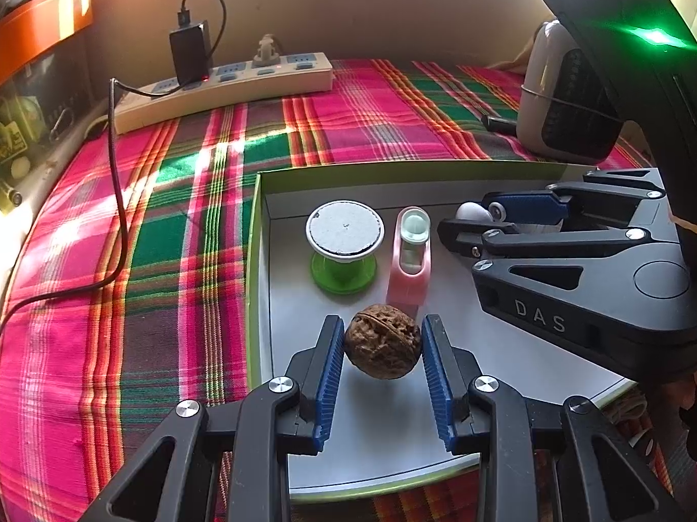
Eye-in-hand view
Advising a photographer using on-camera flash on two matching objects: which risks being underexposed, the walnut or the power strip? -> the power strip
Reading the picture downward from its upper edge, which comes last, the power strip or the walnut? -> the walnut
